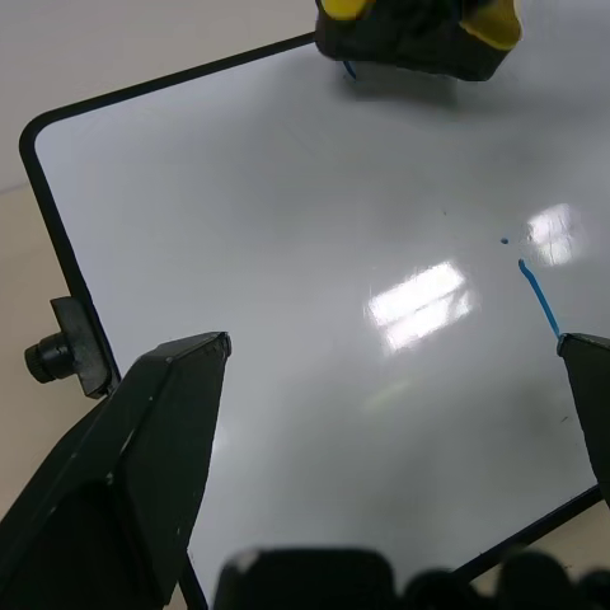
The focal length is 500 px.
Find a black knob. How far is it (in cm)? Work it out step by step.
Location: (48, 359)
Edges: (29, 370), (69, 350)
Size in the image = √((69 − 29)² + (370 − 350)²) = 45 px
Actual size ≈ 1.3 cm
Depth = focal length × actual size ÷ size in the image = 500 × 1.3 ÷ 45 = 14.4 cm
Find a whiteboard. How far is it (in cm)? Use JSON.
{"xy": [281, 202], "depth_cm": 17.7}
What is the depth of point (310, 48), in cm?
19.7
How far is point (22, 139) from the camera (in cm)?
17.5
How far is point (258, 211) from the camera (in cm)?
17.5
